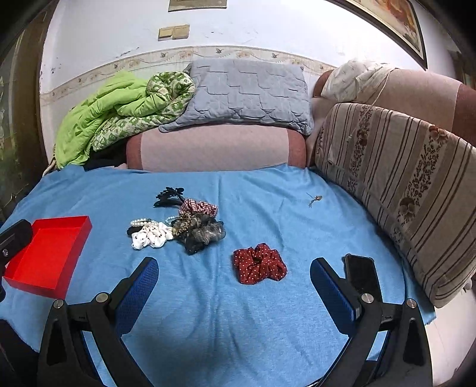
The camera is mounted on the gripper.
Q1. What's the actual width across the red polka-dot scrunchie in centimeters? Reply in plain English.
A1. The red polka-dot scrunchie is approximately 8.4 cm in width.

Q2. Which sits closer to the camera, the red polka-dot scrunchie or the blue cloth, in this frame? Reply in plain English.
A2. In the depth comparison of the red polka-dot scrunchie and the blue cloth, the closer one is the blue cloth.

